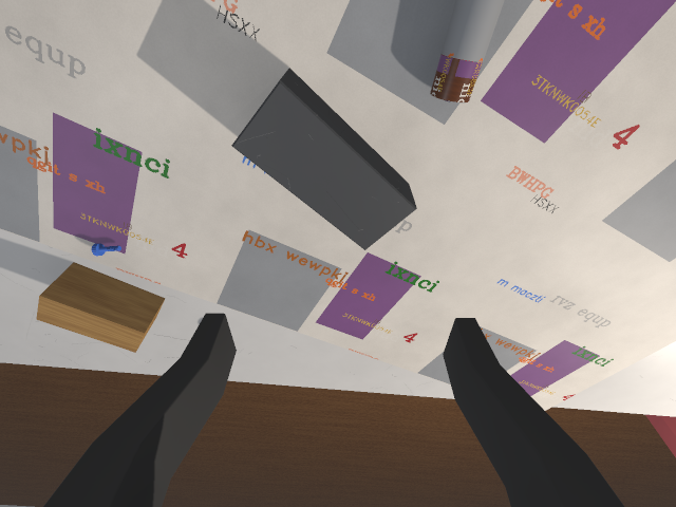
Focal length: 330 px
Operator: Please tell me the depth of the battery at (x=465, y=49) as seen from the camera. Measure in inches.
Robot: Roughly 6.2 inches.
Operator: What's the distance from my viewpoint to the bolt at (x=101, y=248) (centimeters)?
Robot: 25.4 centimeters.
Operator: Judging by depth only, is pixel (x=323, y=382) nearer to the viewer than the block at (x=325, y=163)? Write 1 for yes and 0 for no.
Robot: 0
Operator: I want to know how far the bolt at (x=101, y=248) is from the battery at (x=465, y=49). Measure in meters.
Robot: Estimated: 0.274 meters.
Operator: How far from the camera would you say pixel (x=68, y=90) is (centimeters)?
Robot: Looks like 19.1 centimeters.
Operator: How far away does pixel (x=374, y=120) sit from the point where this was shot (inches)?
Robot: That's 7.8 inches.
